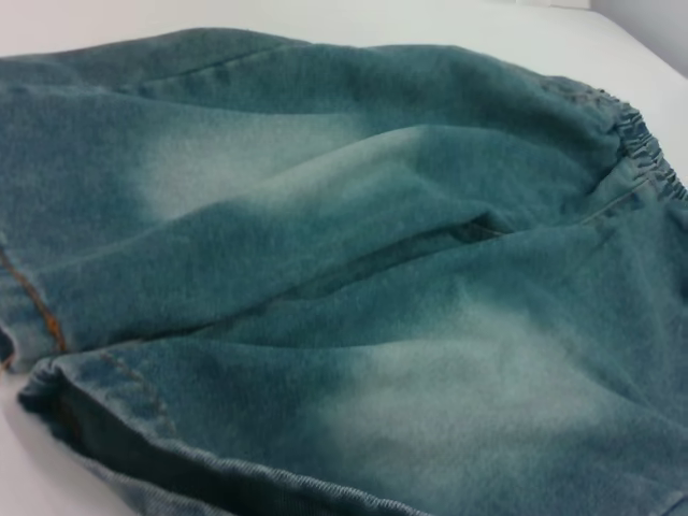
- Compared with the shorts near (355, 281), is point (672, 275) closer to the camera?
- no
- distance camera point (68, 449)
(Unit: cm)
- 21.4 cm
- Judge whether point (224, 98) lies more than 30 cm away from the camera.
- yes
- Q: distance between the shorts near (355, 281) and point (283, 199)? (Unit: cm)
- 5.2 cm
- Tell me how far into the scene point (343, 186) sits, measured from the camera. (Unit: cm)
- 34.2 cm
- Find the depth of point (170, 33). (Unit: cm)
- 37.6 cm
